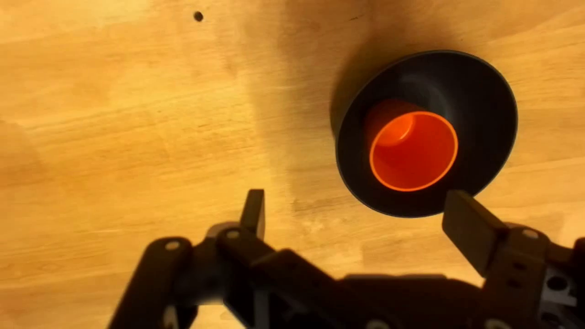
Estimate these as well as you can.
**how far between the bowl located at 488,109 and the cup located at 416,151
Answer in a sentence.**
A string stretched from the bowl located at 488,109 to the cup located at 416,151 would measure 7.8 centimetres.

**distance from camera to the cup located at 416,151? Answer in a sentence.**
Seen from the camera, the cup located at 416,151 lies at a depth of 34.6 centimetres.

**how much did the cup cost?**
i can't tell the price of the cup from a photo.

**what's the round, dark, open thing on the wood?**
a black bowl

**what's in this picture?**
an orange cup sitting in a black bowl on a wooden surface, with a dark gripper at the bottom edge.

